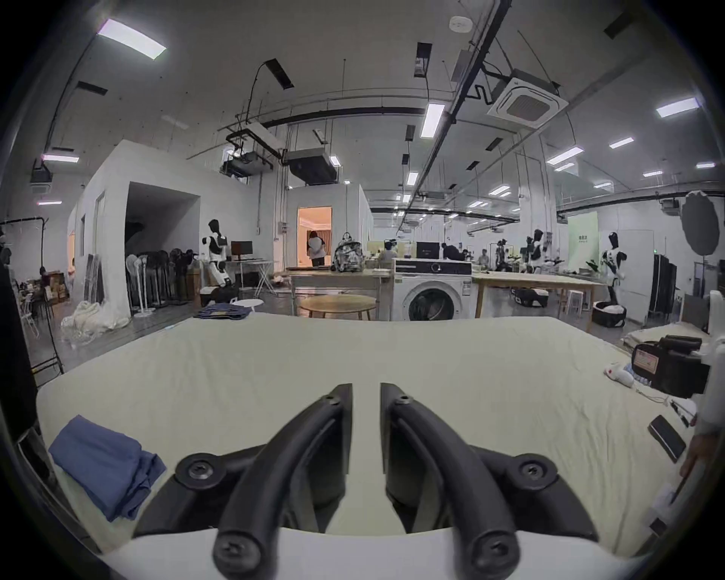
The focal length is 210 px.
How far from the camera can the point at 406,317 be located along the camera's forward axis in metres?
1.569

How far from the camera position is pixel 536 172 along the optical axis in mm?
4588

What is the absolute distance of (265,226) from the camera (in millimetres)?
5710

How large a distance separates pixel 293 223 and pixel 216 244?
3.579 meters

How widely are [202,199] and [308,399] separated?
5413 mm

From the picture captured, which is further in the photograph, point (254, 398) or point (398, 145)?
point (398, 145)

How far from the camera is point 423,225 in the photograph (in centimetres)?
816.9

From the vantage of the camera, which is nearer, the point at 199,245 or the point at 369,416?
the point at 369,416

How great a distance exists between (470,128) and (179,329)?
8205mm

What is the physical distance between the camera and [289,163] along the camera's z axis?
4755mm

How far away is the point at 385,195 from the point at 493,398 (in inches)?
356.67

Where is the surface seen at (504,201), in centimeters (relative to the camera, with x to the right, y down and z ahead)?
(582.0, -364.7, 711.1)

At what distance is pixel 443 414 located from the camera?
1.251ft

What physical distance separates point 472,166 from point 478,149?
1286 mm

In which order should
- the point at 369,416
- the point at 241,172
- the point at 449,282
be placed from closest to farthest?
1. the point at 369,416
2. the point at 449,282
3. the point at 241,172

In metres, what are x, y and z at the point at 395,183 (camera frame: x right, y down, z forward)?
(1.356, -4.441, 8.170)

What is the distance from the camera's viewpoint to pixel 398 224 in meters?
8.329

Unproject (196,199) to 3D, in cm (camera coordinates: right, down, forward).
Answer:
(-381.1, -208.0, 368.1)

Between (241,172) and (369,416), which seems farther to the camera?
(241,172)

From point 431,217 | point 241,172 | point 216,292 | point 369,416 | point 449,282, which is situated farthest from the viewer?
point 431,217

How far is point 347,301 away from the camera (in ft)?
6.408

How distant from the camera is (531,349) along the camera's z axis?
0.614 m

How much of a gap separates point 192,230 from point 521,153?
9.527 metres
